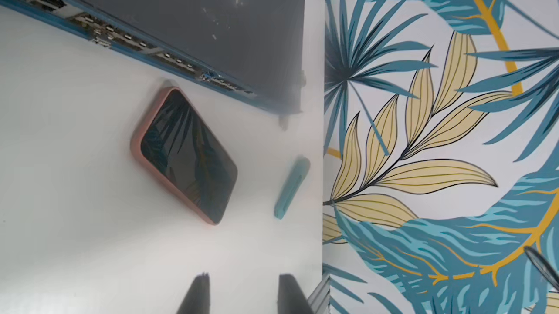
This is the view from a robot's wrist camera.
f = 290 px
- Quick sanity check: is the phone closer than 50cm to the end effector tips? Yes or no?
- Yes
